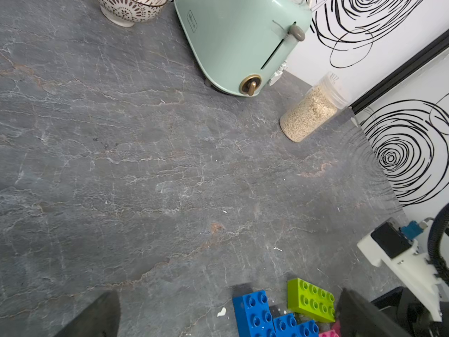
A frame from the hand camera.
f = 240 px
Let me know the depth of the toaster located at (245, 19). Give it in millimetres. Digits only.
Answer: 324
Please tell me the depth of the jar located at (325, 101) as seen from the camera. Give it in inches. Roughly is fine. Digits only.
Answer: 17
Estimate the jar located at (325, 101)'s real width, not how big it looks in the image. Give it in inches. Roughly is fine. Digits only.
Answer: 2
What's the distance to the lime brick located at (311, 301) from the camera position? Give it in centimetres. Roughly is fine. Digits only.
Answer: 29
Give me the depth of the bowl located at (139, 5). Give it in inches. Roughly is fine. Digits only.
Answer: 12
